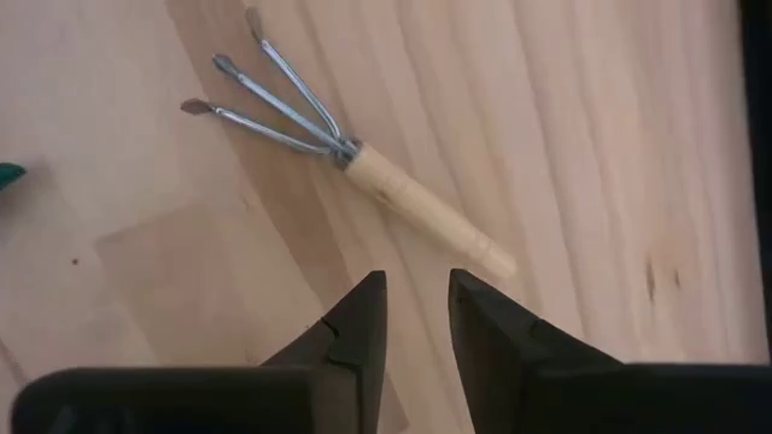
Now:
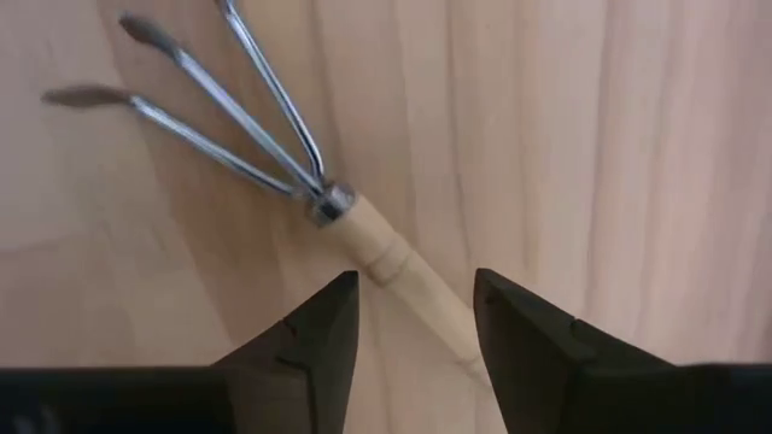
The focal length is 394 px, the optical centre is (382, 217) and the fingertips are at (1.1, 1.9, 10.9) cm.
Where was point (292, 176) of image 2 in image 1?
[320, 139]
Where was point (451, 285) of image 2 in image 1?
[444, 200]
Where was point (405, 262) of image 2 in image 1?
[405, 185]
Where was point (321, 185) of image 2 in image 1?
[339, 141]
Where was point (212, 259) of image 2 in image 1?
[278, 207]
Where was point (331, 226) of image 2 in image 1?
[349, 166]
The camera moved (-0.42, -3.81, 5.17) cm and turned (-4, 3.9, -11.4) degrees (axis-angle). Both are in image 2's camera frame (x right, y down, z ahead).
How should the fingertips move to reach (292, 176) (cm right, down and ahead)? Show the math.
Same point in image 1: (320, 139)
Lens distortion: small
With the camera's turn undone = (320, 139) rotated by (4, -3.9, 11.4) degrees = (311, 95)
Disparity in y = 95 - 176 = -81 px
Pixels from centre = 95 - 217 = -122 px
Depth = (focal length * move down - pixels from centre * move ahead) / disparity = (394 * (-3.81) - (-122) * 5.17) / (-81) = (-1501.14 - (-630.74)) / (-81) = -870.4 / (-81) = 10.7 cm
Right of the camera = (x - centre x) * depth / focal length = (292 - 382) * 10.7 / 394 = -2.4 cm
Down from the camera = (y - centre y) * depth / focal length = (176 - 217) * 10.7 / 394 = -1.1 cm
Offset = (right, down, depth) - fingertips = (-2.4, -1.1, 10.7) - (1.1, 1.9, 10.9) = (-3.5, -3.0, -0.2) cm
Between the fingers? no
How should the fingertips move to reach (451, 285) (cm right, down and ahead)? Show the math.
Same point in image 1: (444, 200)
Lens distortion: small
With the camera's turn undone = (444, 200) rotated by (4, -3.9, 11.4) degrees = (422, 183)
Disparity in y = 183 - 285 = -102 px
Pixels from centre = 183 - 217 = -34 px
Depth = (focal length * move down - pixels from centre * move ahead) / disparity = (394 * (-3.81) - (-34) * 5.17) / (-102) = (-1501.14 - (-175.78)) / (-102) = -1325.36 / (-102) = 13.0 cm
Right of the camera = (x - centre x) * depth / focal length = (451 - 382) * 13.0 / 394 = 2.3 cm
Down from the camera = (y - centre y) * depth / focal length = (285 - 217) * 13.0 / 394 = 2.2 cm
Offset = (right, down, depth) - fingertips = (2.3, 2.2, 13.0) - (1.1, 1.9, 10.9) = (1.2, 0.3, 2.1) cm
Between the fingers? no
